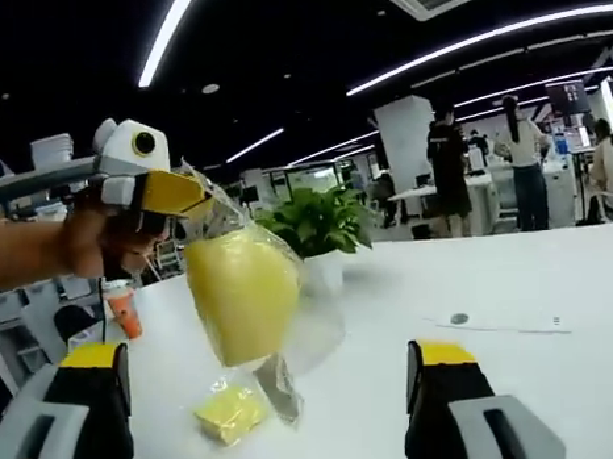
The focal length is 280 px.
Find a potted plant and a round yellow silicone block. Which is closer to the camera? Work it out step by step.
Potted plant: pixel (322, 225), depth ≈ 76.1 cm
Round yellow silicone block: pixel (244, 282), depth ≈ 12.3 cm
Comparison: 12.3 < 76.1
Closer: round yellow silicone block
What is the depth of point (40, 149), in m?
1.76
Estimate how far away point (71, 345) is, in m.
0.98
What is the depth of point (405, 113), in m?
5.05
